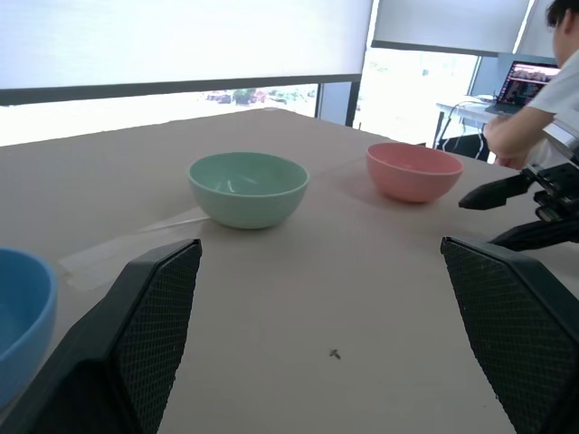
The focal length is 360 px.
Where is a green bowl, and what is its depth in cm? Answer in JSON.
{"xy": [249, 187], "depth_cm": 46.3}
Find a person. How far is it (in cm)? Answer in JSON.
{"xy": [543, 100], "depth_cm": 73.6}
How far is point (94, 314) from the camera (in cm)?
6.4
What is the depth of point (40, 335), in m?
0.195
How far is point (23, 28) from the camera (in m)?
0.709
